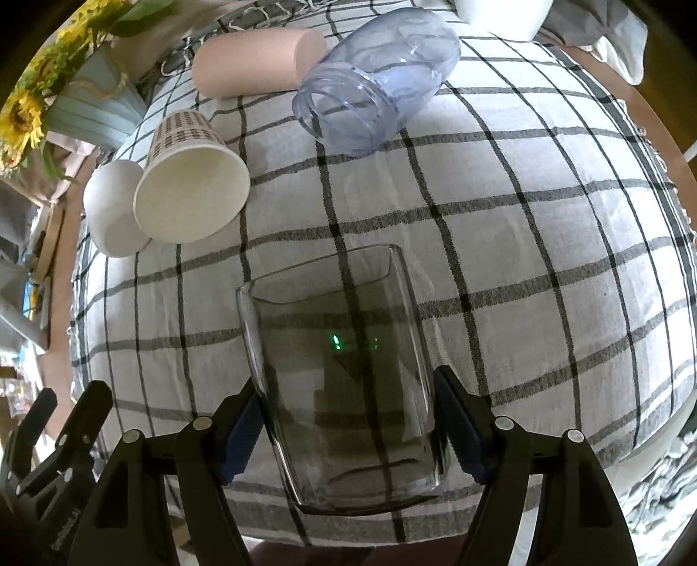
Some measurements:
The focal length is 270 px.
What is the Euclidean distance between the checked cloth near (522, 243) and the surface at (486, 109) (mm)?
about 112 mm
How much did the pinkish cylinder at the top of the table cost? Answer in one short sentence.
I can't tell its price from the photo.
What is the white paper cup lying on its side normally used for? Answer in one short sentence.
It is normally used for holding drinks.
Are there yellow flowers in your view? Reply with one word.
Yes
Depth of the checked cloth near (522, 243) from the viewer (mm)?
about 128 mm
